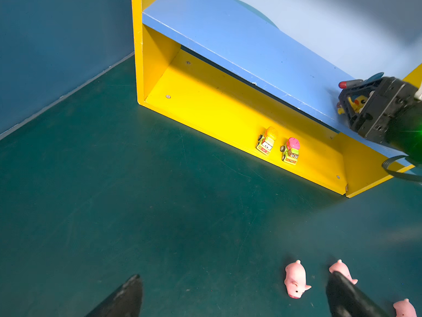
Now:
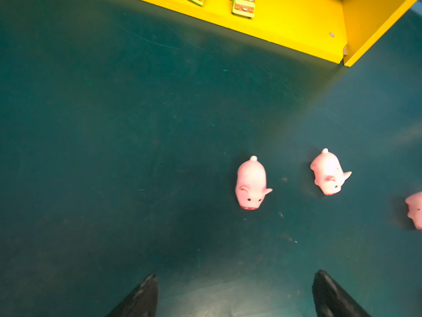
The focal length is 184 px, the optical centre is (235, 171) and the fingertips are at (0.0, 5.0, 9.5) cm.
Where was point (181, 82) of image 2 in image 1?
[253, 200]
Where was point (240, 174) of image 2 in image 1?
[290, 271]
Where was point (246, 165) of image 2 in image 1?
[294, 266]
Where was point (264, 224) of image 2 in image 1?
[302, 310]
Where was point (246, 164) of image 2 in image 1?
[294, 265]
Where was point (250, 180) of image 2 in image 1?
[298, 278]
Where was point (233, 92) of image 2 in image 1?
[281, 209]
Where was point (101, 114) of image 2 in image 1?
[209, 217]
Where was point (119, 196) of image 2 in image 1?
[217, 276]
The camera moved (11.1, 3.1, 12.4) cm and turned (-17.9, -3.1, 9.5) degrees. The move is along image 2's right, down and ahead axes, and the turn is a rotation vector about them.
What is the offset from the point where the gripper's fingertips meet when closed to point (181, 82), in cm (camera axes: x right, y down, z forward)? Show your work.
Same point in image 1: (253, 200)
Lens distortion: small
Corrected for the turn = (253, 200) rotated by (17.9, 3.1, -9.5) degrees = (263, 138)
Parallax in x = 263 − 181 = 82 px
Pixels from centre = 263 − 235 = 28 px
Depth = (focal length × move right − pixels from centre × move ahead) ÷ parallax = (184 × 11.1 − 28 × 12.4) ÷ 82 = (2042.4 − 347.2) ÷ 82 = 1695.2 ÷ 82 = 20.7 cm
Right of the camera ≈ -6.0 cm
Down from the camera ≈ -9.3 cm
From the fingertips = (right, down, depth) − fingertips = (-6.0, -9.3, 20.7) − (0.0, 5.0, 9.5) = (-6.0, -14.3, 11.2) cm
If I closed now, would that point be between the fingertips? no
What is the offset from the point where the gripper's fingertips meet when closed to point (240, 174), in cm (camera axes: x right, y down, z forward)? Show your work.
Same point in image 1: (290, 271)
Lens distortion: small
Corrected for the turn = (290, 271) rotated by (17.9, 3.1, -9.5) degrees = (305, 197)
Parallax in x = 305 − 240 = 65 px
Pixels from centre = 305 − 235 = 70 px
Depth = (focal length × move right − pixels from centre × move ahead) ÷ parallax = (184 × 11.1 − 70 × 12.4) ÷ 65 = (2042.4 − 868) ÷ 65 = 1174.4 ÷ 65 = 18.1 cm
Right of the camera = (x − centre x) × depth ÷ focal length = (240 − 235) × 18.1 ÷ 184 = 0.5 cm
Down from the camera = (y − centre y) × depth ÷ focal length = (174 − 171) × 18.1 ÷ 184 = 0.3 cm
From the fingertips = (right, down, depth) − fingertips = (0.5, 0.3, 18.1) − (0.0, 5.0, 9.5) = (0.5, -4.7, 8.6) cm
If I closed now, would that point be between the fingertips? no
